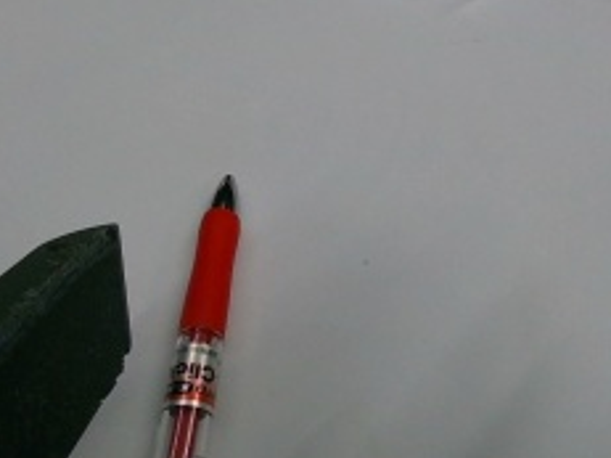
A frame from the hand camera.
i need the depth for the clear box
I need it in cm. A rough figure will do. No clear box in this image
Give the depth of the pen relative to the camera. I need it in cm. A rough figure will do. 15
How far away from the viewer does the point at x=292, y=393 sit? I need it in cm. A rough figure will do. 15
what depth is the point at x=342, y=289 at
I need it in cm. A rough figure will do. 17
